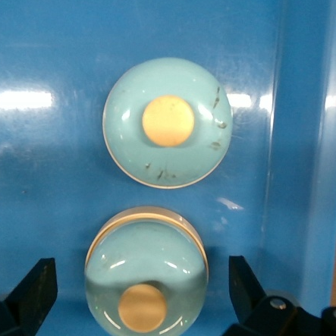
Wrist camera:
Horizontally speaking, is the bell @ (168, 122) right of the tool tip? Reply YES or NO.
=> YES
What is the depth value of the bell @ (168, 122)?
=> Approximately 113 mm.
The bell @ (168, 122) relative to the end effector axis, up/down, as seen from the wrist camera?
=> Should be 78 mm up.
